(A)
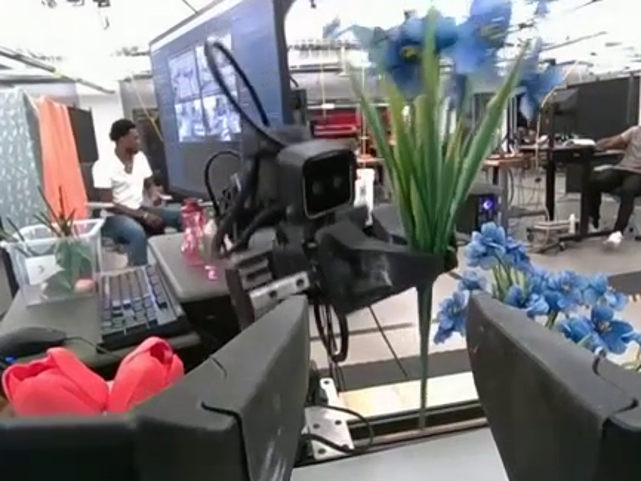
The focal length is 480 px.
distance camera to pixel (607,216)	431.4 cm
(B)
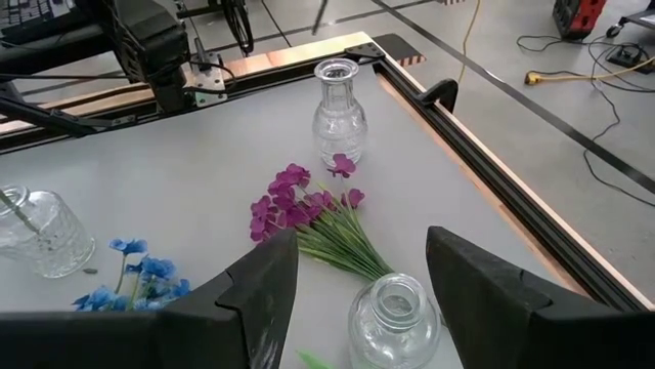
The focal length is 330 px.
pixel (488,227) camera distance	38.2 cm
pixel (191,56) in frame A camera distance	110.1 cm
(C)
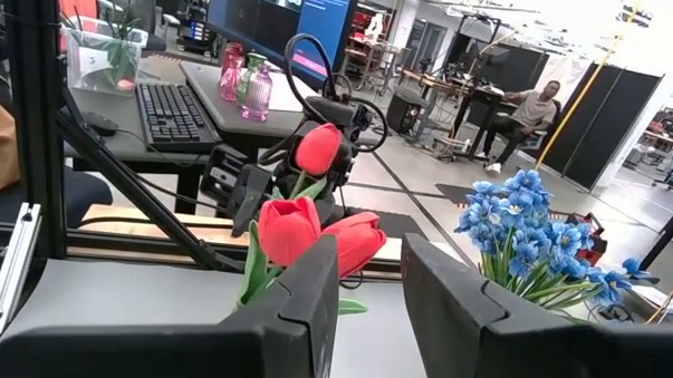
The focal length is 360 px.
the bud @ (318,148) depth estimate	32.3 cm
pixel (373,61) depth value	497.1 cm
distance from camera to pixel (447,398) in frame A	70.3 cm
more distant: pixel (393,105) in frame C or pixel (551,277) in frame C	Pixel (393,105) in frame C
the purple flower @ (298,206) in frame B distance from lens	40.0 cm
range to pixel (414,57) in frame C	493.9 cm
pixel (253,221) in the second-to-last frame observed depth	39.6 cm
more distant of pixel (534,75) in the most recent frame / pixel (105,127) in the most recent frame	Pixel (534,75) in the most recent frame
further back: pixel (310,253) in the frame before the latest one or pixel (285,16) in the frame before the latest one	Pixel (285,16) in the frame before the latest one
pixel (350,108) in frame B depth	40.9 cm
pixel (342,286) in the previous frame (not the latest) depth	34.3 cm
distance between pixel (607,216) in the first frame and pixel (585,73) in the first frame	149.2 cm
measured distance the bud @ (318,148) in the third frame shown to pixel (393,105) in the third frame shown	480.3 cm
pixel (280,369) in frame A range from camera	7.5 cm
